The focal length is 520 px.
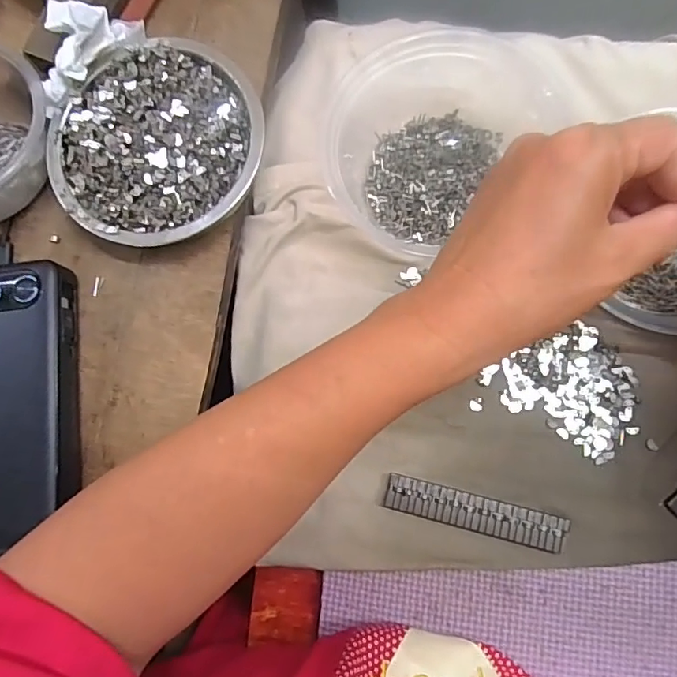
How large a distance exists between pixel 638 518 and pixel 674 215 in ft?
0.56

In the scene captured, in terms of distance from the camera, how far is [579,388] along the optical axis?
296mm

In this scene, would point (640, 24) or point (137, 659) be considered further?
point (640, 24)

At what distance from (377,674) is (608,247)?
0.719 ft

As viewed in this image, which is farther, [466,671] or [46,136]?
[46,136]

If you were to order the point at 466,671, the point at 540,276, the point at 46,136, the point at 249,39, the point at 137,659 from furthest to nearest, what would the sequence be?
the point at 249,39 → the point at 46,136 → the point at 466,671 → the point at 137,659 → the point at 540,276

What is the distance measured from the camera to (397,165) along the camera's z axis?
1.089 feet

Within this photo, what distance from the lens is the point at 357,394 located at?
7.36 inches

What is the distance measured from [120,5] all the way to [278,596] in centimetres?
37.5

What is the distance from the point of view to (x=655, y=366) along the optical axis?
29.4 cm

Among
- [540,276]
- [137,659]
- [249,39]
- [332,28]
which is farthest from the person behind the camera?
[332,28]

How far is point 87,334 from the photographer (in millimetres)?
305

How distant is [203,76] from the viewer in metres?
0.30

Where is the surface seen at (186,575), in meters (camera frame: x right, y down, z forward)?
(-0.060, 0.093, 0.203)

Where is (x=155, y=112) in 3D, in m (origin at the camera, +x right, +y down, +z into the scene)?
(-0.105, -0.130, 0.296)

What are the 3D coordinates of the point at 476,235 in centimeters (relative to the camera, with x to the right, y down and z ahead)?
(5.2, -3.9, 19.4)

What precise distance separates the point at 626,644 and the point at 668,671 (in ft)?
0.08

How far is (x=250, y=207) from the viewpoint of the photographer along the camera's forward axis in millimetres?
337

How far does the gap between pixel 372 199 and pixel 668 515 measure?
250mm

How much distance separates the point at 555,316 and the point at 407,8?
0.41 meters

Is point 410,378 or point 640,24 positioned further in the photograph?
point 640,24

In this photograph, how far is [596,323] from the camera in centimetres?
30.4

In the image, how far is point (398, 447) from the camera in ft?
1.00
